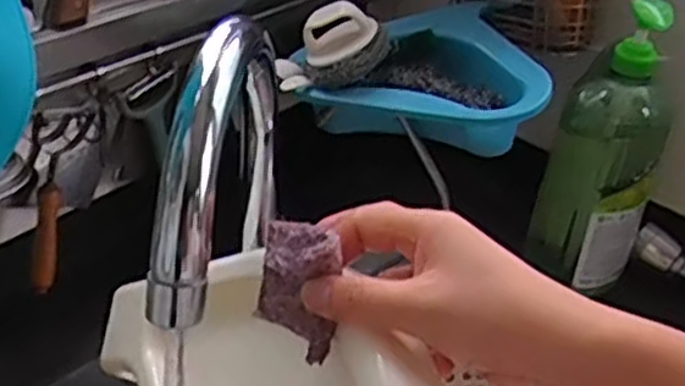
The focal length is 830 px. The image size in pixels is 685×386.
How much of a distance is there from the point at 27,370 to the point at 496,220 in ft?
1.94

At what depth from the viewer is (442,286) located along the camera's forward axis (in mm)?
345

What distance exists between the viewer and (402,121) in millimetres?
711

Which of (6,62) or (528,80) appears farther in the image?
(528,80)

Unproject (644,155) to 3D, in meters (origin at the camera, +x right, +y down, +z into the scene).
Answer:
(0.268, -0.033, 0.733)

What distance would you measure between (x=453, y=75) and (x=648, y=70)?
0.17 metres

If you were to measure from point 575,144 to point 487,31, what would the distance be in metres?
0.13

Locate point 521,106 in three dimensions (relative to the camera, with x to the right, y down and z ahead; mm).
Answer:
(145, -69, 667)

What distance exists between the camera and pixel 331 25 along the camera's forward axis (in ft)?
2.32

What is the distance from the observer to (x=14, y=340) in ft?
2.70

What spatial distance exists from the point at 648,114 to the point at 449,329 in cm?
45.9

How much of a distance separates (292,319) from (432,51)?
16.86 inches

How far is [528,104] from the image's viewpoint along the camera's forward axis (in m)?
0.67

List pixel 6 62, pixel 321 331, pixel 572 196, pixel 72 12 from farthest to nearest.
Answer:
pixel 572 196 → pixel 72 12 → pixel 6 62 → pixel 321 331

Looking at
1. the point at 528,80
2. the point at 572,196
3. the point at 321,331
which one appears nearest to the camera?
the point at 321,331

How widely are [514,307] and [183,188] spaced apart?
0.466 feet

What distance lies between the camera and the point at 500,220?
1088 mm

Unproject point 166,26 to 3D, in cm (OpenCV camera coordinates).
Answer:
(-16.9, -16.0, 80.0)

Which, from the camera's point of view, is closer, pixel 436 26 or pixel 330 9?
pixel 330 9

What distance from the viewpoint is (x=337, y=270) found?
0.37 m

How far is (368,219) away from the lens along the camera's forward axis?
38.3cm

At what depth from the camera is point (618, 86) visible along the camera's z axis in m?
0.71
